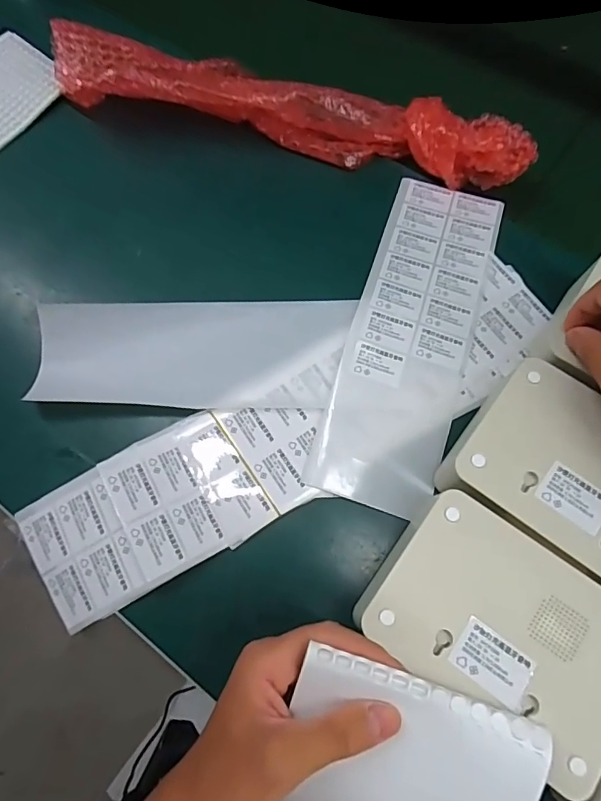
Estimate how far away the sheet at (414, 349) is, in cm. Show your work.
Edge pixels: (460, 194), (360, 503)
True size ~ 26.3 cm
Size in pixels = sqrt((460 - 360)**2 + (503 - 194)**2) = 325 px
Focal length ~ 480 px
Depth = focal length * true size / size in pixels = 480 * 26.3 / 325 = 38.8 cm
